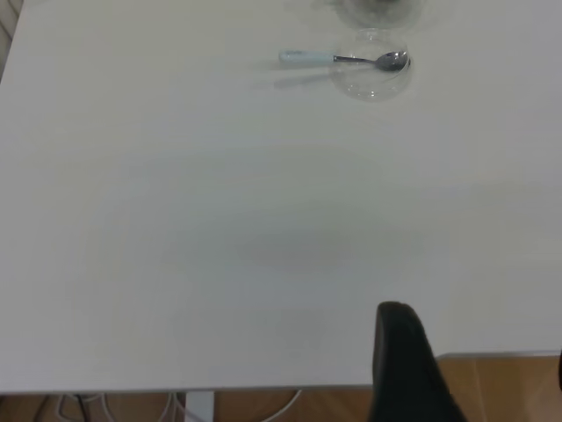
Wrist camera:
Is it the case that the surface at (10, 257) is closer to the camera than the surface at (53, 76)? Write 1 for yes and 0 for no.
1
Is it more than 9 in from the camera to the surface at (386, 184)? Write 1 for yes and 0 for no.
1
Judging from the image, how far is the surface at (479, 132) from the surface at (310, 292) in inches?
9.5 in
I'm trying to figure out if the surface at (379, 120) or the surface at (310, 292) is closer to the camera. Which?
The surface at (310, 292)
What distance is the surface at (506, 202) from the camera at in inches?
20.1 in
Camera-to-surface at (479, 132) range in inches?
21.5 in
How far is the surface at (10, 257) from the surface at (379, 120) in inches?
14.8 in
